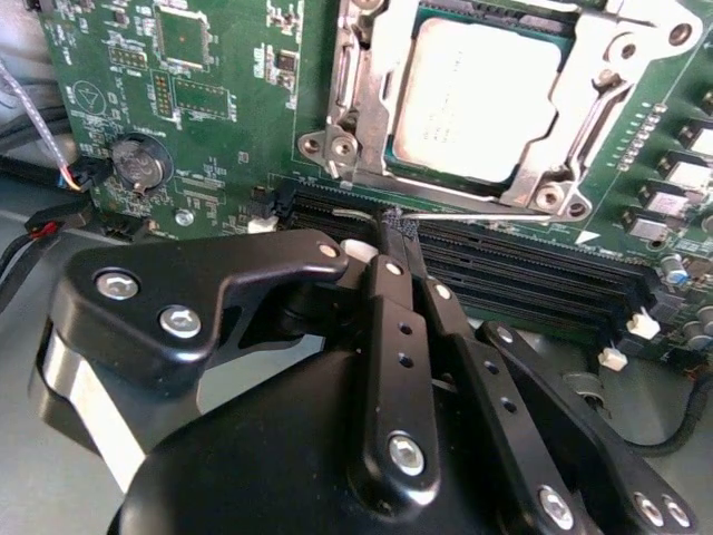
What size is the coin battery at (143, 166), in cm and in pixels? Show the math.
Actual size ≈ 2.1 cm
Endpoints: (130, 137), (153, 188)
Size in pixels = √((153 - 130)² + (188 - 137)²) = 56 px
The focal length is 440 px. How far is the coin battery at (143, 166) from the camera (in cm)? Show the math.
Depth = focal length × actual size / size in pixels = 440 × 2.1 / 56 = 16.5 cm
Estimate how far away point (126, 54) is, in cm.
14.7
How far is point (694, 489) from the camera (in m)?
0.15
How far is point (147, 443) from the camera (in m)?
0.06
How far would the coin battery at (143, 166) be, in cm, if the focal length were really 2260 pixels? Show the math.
Depth = focal length × actual size / size in pixels = 2260 × 2.1 / 56 = 84.8 cm
